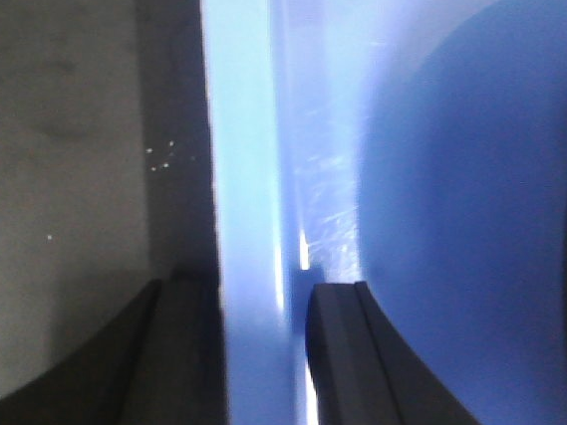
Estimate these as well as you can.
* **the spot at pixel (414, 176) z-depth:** 5.4 inches
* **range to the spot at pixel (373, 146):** 5.3 inches
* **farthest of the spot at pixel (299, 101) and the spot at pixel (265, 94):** The spot at pixel (299, 101)
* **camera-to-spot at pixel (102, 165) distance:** 5.2 inches
